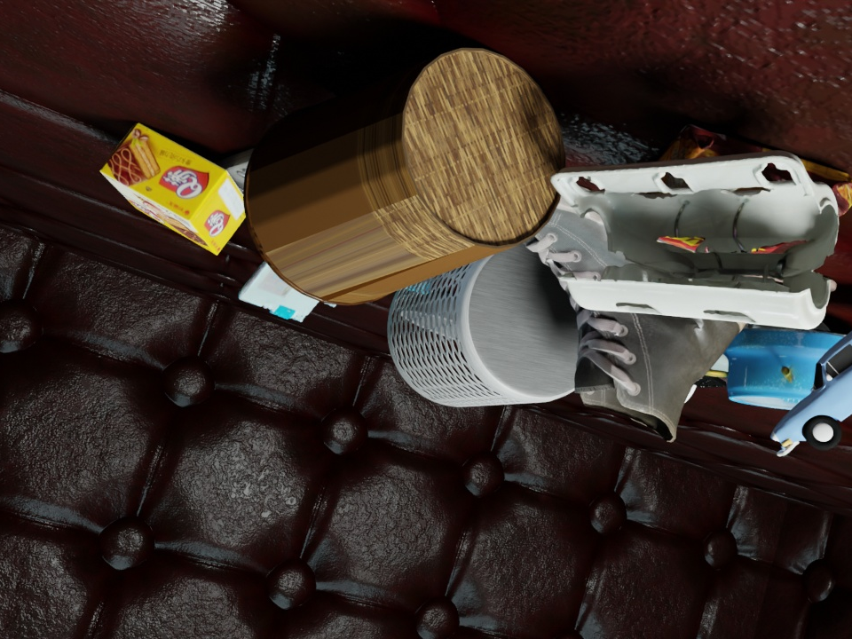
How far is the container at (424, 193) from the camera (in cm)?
47.0
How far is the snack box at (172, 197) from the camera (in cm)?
77.5
